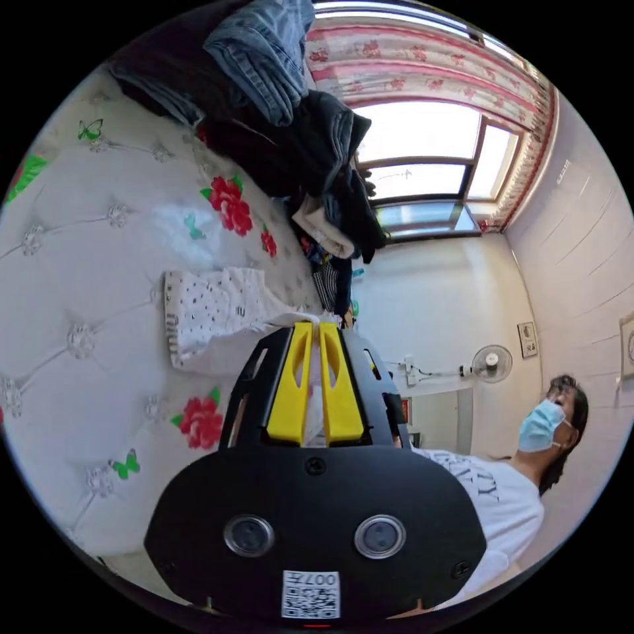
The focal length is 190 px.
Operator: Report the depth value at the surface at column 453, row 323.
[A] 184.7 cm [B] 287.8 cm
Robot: A
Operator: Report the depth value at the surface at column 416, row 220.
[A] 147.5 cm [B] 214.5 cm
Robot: B
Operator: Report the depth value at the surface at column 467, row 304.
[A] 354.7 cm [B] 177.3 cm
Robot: B
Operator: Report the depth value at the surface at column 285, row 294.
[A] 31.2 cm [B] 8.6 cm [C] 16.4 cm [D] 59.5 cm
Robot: D
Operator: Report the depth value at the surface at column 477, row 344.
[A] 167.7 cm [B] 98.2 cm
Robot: A
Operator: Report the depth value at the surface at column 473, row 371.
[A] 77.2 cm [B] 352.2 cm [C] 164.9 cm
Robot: C
